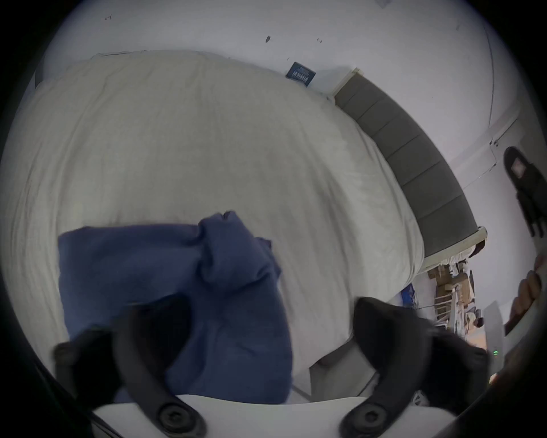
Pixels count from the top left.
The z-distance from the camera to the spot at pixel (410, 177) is 53.7 cm.
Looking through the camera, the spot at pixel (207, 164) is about 21.3 cm away.
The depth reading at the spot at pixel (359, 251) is 30.9 cm.
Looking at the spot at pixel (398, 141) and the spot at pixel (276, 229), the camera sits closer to the spot at pixel (276, 229).
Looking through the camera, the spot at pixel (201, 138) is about 22.2 cm away.
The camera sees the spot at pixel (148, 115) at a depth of 18.3 cm.
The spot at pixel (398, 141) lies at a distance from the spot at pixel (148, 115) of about 91.3 cm.
